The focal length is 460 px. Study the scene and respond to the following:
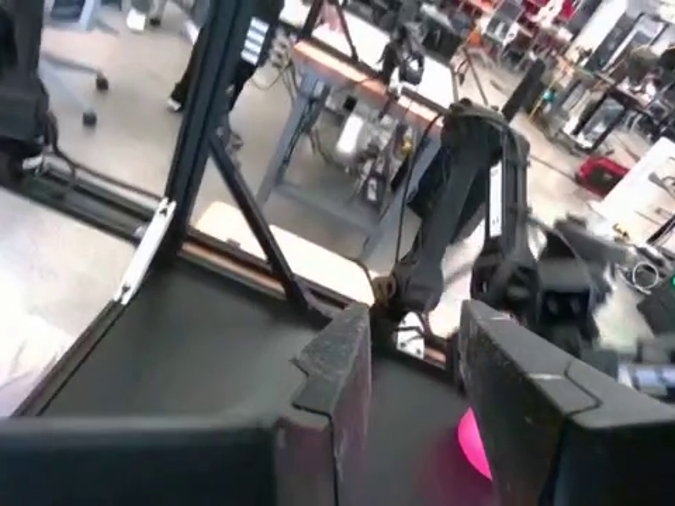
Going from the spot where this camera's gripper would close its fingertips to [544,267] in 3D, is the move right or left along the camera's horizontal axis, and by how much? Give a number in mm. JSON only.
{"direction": "right", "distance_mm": 192}

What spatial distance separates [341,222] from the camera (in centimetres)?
225.4

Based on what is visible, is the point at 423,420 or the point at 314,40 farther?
the point at 314,40

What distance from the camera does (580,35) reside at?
462.0 cm

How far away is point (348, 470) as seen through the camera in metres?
0.082

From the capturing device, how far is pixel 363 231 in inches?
88.26

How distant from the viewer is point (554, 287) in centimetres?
41.7

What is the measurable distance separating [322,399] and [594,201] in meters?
5.239

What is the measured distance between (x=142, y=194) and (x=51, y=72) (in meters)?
2.066

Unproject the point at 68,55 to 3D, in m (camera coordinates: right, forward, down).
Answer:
(-1.433, 2.520, -1.055)

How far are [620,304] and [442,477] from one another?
3269 mm

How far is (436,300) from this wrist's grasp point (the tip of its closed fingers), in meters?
0.620

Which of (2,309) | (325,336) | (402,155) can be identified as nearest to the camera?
(325,336)

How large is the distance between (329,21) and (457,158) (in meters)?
1.656

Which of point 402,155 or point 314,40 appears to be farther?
point 402,155

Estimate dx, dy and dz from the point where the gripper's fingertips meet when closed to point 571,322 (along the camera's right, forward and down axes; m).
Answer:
(0.191, 0.287, 0.044)

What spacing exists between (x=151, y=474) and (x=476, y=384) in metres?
0.069

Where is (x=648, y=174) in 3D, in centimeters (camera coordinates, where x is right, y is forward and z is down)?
(301.1, 422.4, -75.4)

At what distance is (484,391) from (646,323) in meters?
3.865

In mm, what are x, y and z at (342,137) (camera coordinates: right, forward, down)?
(35, 2869, -724)

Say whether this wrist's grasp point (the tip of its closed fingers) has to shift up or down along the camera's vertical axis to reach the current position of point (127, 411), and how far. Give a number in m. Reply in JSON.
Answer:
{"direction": "down", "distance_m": 0.159}

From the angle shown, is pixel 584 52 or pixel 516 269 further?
pixel 584 52

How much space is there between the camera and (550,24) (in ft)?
15.324

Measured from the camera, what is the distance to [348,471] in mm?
77

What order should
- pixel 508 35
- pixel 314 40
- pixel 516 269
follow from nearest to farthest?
pixel 516 269 < pixel 314 40 < pixel 508 35

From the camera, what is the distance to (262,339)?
2.211ft

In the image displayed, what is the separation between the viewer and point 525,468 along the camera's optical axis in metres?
0.070
